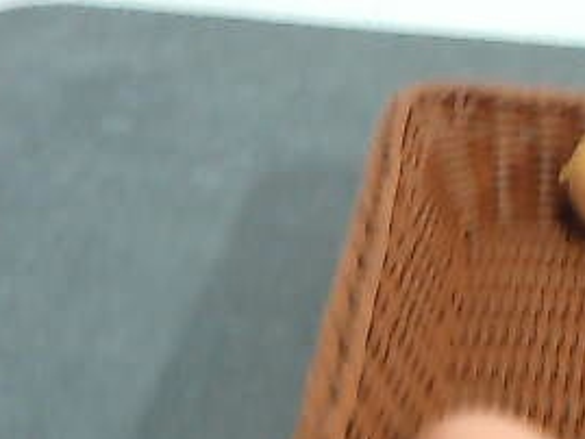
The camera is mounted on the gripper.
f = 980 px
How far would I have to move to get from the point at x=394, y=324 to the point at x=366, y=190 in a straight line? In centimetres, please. ~6.2 centimetres
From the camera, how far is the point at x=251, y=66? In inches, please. ~25.4 inches
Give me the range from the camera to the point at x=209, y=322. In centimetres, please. ~38.0 centimetres
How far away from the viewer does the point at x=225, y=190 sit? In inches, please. ~19.0 inches
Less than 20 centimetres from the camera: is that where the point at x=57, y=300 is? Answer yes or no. no
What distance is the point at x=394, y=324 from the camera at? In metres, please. ~0.303 metres
